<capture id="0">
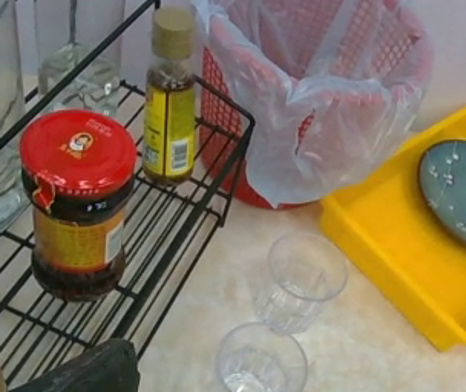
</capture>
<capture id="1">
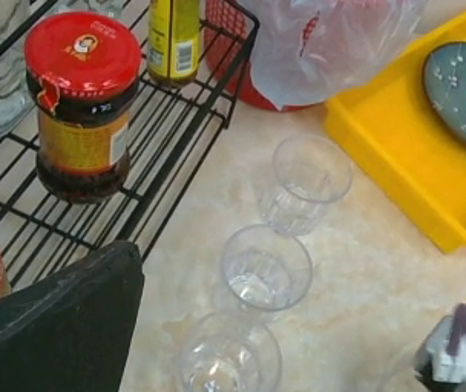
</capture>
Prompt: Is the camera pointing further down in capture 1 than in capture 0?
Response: yes

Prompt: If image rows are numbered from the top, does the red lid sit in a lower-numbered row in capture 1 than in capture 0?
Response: yes

